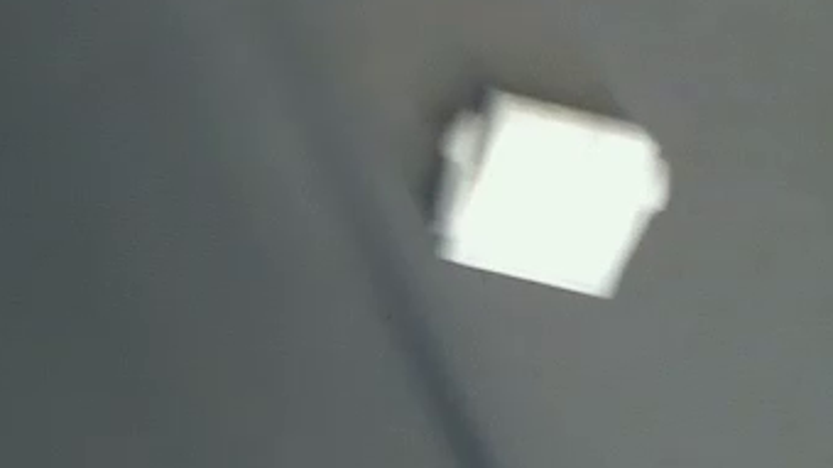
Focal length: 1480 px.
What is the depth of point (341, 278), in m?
0.23
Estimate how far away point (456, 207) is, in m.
0.22
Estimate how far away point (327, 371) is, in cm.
24.0
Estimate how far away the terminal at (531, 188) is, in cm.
23.0
